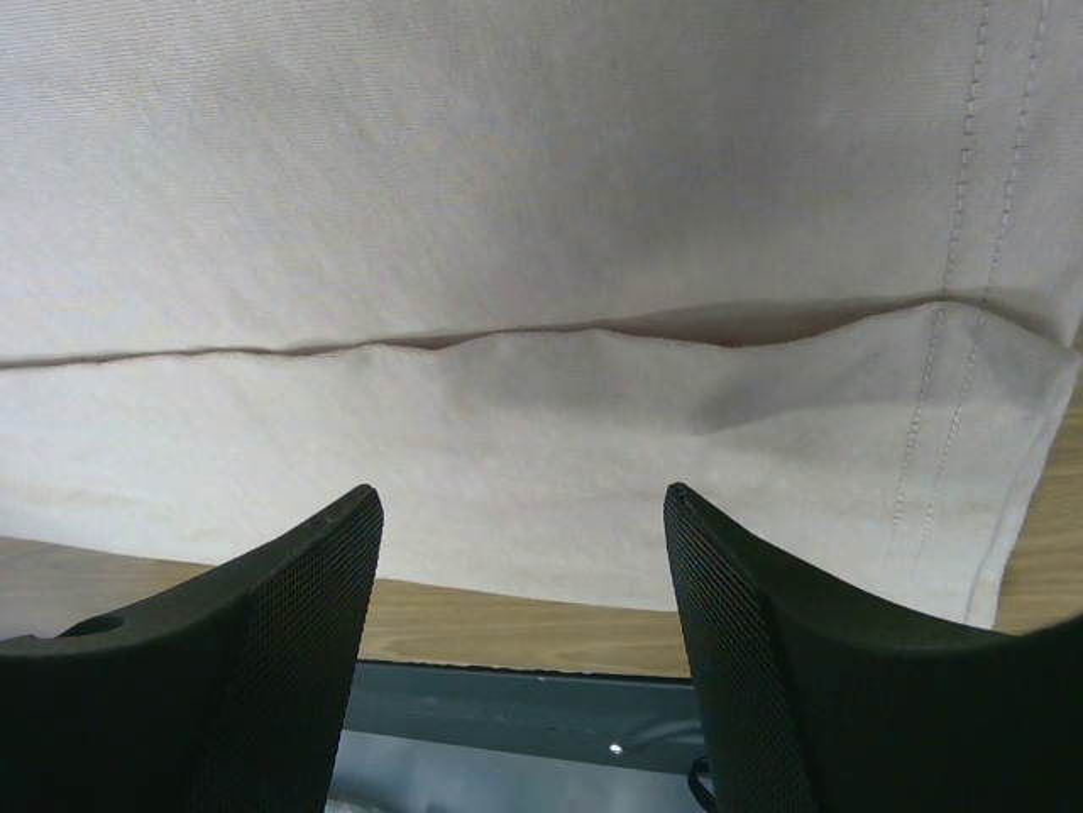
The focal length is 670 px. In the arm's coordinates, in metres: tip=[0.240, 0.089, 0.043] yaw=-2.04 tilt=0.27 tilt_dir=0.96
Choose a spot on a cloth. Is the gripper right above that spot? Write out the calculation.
Cloth: pixel (520, 456)
Spot straight below the gripper: (553, 401)
Error right in the picture ≈ -0.010 m
Error up in the picture ≈ -0.026 m
Picture right, in the arm's axes = (cos(yaw), sin(yaw)) = (cos(-2.04), sin(-2.04)) = (-0.452, -0.892)
Picture up, in the arm's axes = (-sin(yaw), cos(yaw)) = (0.892, -0.452)
Move = error right × picture right + error up × picture up = -0.010 × (-0.452, -0.892) + (-0.026) × (0.892, -0.452) = (-0.019, 0.021) m
Goal = tip + move = (0.240, 0.089) + (-0.019, 0.021) = (0.221, 0.110) m
Length of the move = √((-0.019)² + 0.021²) = 0.028 m
Lined up (within 0.02 m)? 0.028 ≥ 0.02, so no
